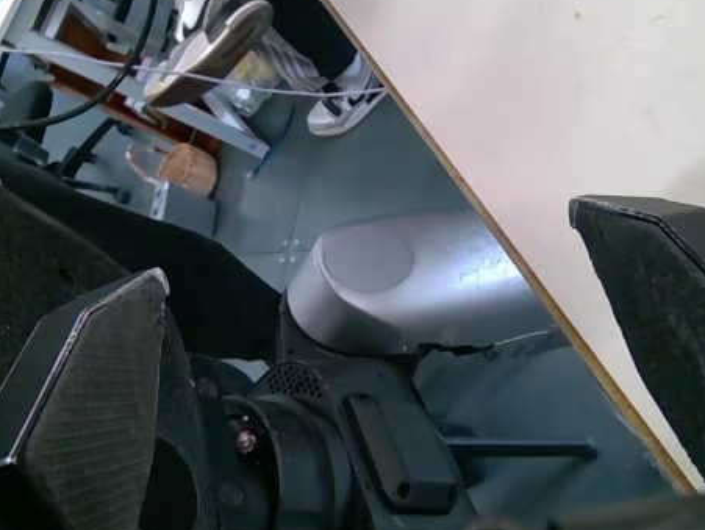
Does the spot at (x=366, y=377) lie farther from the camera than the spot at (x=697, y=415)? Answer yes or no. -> Yes
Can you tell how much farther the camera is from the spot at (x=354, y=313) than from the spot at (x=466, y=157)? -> Around 17.0 cm
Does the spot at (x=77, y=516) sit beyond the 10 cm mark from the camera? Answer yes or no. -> No
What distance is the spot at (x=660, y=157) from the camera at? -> Around 13.9 cm
